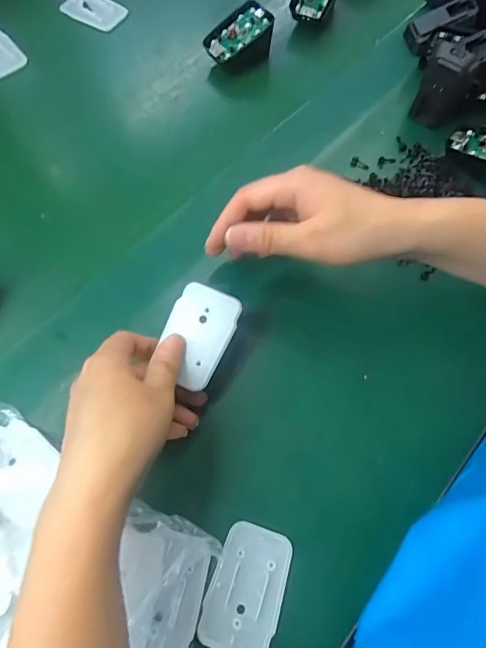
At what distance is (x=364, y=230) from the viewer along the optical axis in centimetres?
25.8

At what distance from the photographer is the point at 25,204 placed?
2.741 ft

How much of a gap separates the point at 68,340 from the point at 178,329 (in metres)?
0.10

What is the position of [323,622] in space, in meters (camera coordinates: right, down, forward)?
(0.050, 0.184, 0.274)

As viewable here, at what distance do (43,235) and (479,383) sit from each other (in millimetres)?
824

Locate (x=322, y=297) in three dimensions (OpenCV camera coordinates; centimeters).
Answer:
(6.5, -2.2, 35.3)

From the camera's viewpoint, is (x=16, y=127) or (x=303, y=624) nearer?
(x=303, y=624)

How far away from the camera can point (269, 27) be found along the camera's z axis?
41.9 centimetres

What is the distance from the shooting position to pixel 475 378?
0.32 meters

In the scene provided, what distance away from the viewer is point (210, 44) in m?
0.43

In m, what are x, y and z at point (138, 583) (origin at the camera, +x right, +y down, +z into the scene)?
(-0.061, 0.152, 0.262)

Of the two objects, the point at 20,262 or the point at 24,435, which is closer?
the point at 24,435

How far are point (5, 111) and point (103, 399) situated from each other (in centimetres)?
73.0

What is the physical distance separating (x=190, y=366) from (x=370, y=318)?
15.0 centimetres

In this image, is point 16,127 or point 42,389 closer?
point 42,389

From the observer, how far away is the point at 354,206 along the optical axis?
26.1cm

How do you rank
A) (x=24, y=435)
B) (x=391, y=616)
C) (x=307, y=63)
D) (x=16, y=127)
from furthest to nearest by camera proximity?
(x=16, y=127)
(x=307, y=63)
(x=24, y=435)
(x=391, y=616)

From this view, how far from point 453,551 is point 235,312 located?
0.18m

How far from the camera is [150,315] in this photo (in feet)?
1.16

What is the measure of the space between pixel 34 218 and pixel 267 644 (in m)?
0.82

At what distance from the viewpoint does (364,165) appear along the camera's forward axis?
1.300 feet

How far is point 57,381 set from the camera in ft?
1.11

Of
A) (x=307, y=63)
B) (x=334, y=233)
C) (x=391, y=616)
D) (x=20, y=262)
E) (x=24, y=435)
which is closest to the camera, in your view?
(x=391, y=616)
